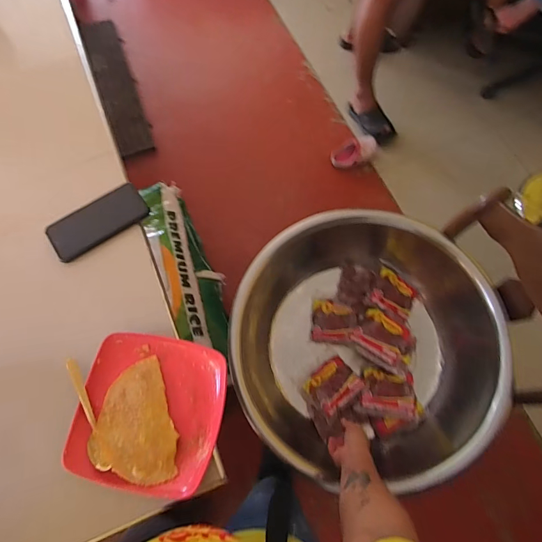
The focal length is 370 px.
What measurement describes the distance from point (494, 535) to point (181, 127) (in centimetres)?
242.9

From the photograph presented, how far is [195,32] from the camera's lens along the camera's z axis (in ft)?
6.758

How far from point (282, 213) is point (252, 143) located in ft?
1.425

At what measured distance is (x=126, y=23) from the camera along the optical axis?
1.991 metres

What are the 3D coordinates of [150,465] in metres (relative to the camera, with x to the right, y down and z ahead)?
(-0.164, 0.266, 0.498)

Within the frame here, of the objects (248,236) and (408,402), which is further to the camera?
(248,236)

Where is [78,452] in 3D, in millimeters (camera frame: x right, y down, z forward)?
(-261, 247, 496)

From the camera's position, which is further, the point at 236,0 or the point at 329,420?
the point at 236,0

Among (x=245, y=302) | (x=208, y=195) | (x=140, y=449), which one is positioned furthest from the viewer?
(x=208, y=195)

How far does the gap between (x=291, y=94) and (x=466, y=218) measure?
134.4cm

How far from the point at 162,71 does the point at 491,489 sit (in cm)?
252.1

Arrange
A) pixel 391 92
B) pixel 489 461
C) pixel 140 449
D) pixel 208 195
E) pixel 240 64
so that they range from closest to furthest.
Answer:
pixel 140 449 < pixel 489 461 < pixel 391 92 < pixel 240 64 < pixel 208 195

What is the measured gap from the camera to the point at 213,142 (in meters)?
2.168

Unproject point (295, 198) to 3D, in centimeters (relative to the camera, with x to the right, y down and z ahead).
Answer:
(13.9, -40.9, 205.9)

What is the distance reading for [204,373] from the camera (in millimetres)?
539

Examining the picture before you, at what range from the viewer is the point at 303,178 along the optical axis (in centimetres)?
197.9

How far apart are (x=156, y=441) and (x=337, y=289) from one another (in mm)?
636

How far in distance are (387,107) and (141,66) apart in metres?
1.385

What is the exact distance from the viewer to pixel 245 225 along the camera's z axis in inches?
89.48

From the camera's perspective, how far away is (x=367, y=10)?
136.3cm

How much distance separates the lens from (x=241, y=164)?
7.097 feet

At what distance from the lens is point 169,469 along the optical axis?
497mm

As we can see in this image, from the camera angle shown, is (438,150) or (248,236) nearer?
(438,150)
